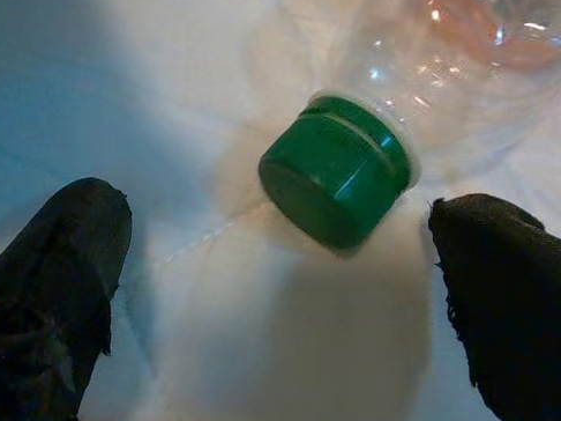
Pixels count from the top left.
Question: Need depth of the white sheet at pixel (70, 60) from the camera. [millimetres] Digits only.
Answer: 134

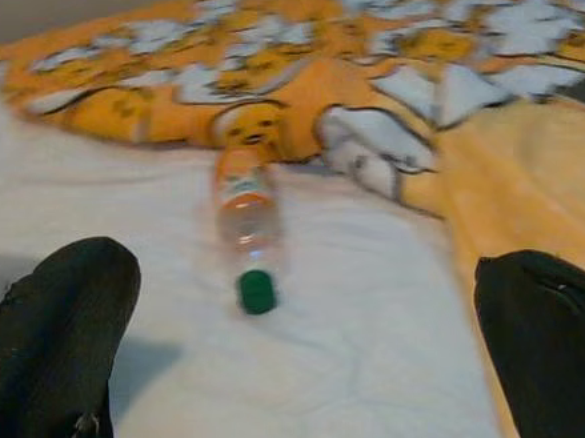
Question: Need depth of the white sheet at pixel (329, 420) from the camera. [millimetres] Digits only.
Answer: 332

